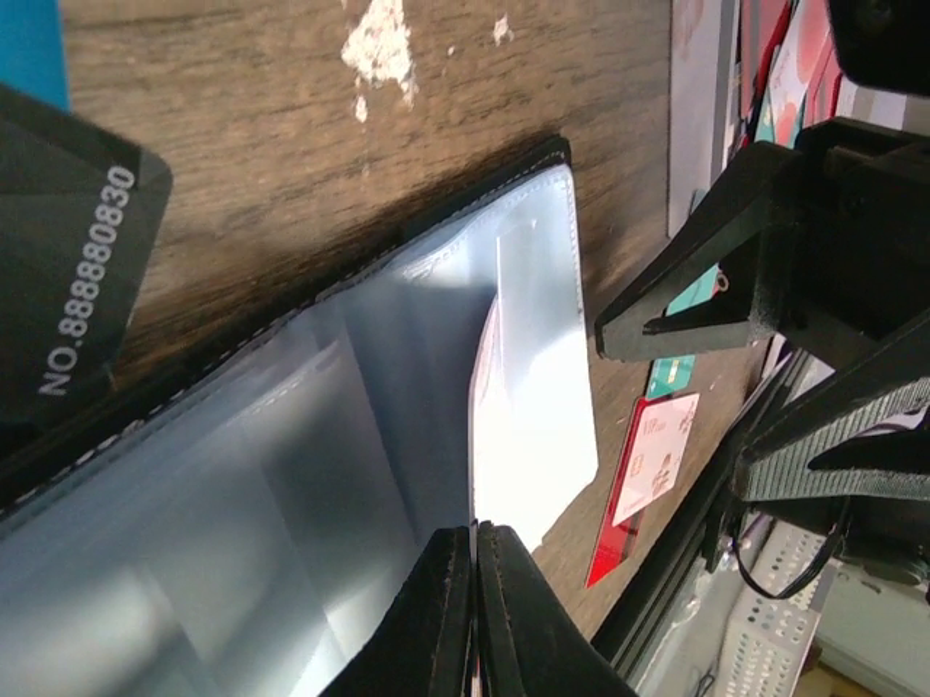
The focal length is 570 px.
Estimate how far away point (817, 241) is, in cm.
17.5
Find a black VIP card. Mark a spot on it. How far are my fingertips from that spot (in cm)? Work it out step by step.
Where the fingertips would meet: pixel (474, 560), depth ≈ 9.5 cm
Black VIP card: pixel (85, 192), depth ≈ 6.3 cm
Forward = object depth − fingertip depth = 6.3 − 9.5 = -3.2 cm
Right of the fingertips ≈ -4.4 cm
Down from the fingertips ≈ -5.3 cm
Straight-line distance = √(forward² + right² + down²) = √((-3.2)² + (-4.4)² + (-5.3)²) = 7.6 cm
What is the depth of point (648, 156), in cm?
17.8
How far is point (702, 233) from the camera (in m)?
0.162
